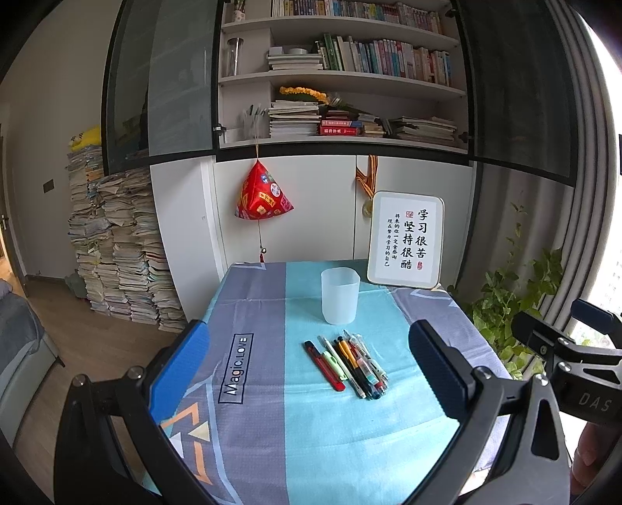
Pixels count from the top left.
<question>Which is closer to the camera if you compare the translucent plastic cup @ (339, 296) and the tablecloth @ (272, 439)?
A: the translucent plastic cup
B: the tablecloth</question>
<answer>B</answer>
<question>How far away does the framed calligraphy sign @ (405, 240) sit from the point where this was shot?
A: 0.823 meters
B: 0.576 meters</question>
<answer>B</answer>
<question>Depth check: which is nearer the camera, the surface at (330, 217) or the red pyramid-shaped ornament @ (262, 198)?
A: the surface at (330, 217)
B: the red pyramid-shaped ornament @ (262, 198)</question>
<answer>B</answer>
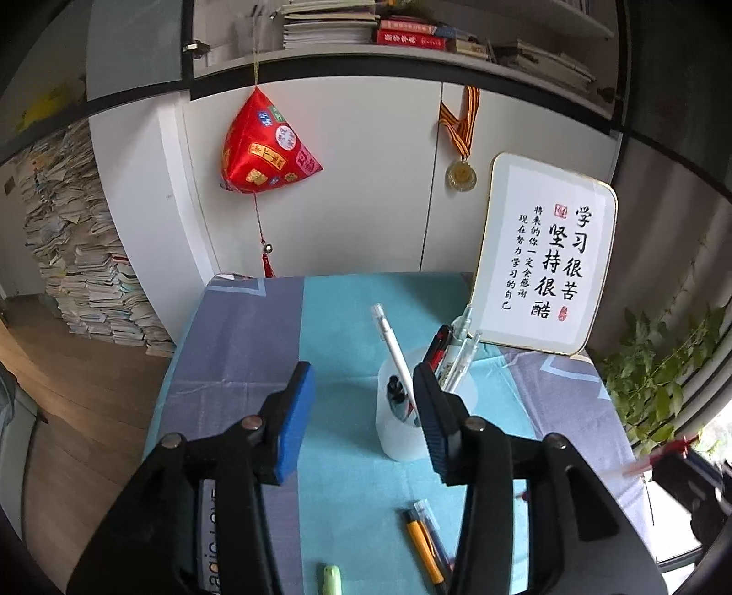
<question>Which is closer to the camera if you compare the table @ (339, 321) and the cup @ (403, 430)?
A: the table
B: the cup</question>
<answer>B</answer>
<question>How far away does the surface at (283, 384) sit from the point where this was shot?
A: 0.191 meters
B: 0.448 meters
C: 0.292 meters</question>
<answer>C</answer>
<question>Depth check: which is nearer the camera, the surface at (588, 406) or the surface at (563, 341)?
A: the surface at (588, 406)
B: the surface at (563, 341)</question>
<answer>A</answer>
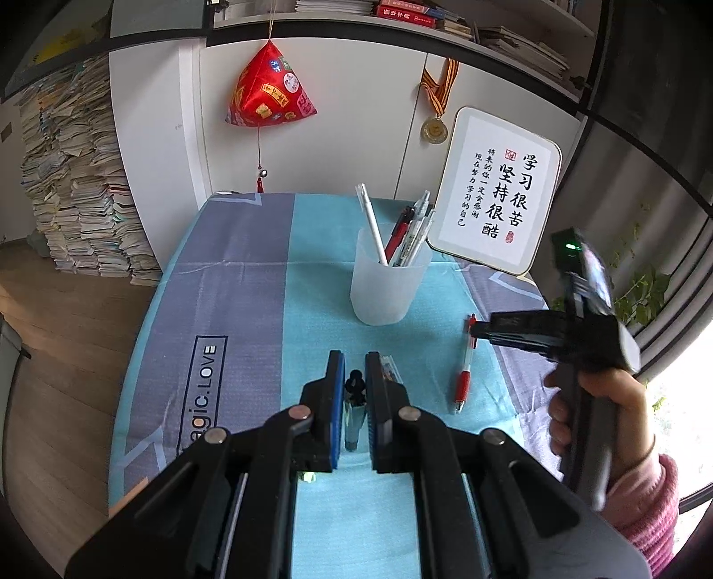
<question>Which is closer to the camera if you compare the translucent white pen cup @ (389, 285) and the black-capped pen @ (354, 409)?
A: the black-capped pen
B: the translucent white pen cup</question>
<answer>A</answer>
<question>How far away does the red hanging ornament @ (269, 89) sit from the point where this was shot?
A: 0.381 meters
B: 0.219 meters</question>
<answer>A</answer>
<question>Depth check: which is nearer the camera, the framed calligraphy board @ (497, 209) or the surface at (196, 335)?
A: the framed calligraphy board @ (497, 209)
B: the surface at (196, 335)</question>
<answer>B</answer>
